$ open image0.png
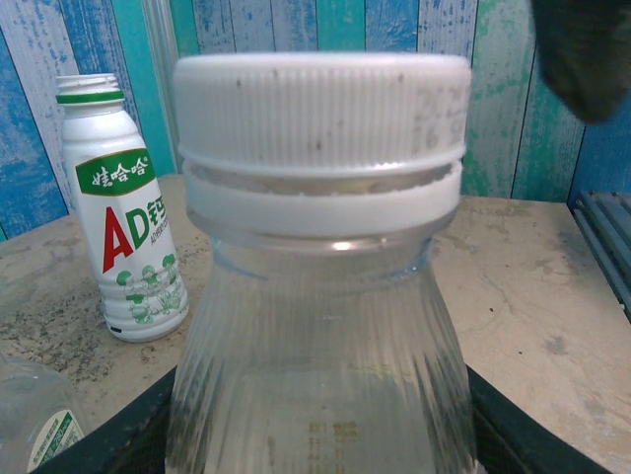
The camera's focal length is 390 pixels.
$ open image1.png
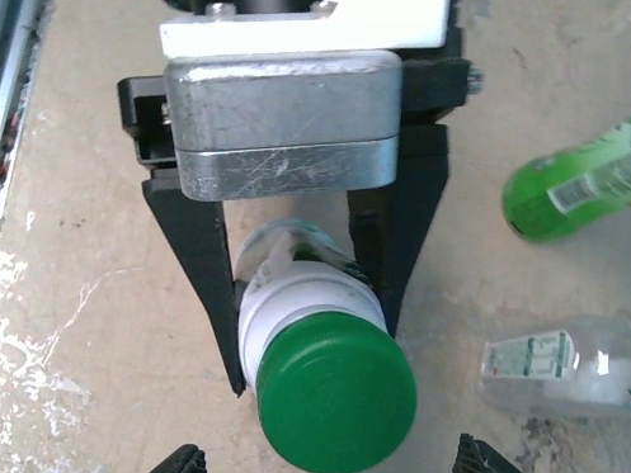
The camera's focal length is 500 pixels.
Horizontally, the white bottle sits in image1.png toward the right.
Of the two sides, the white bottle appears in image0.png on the left.
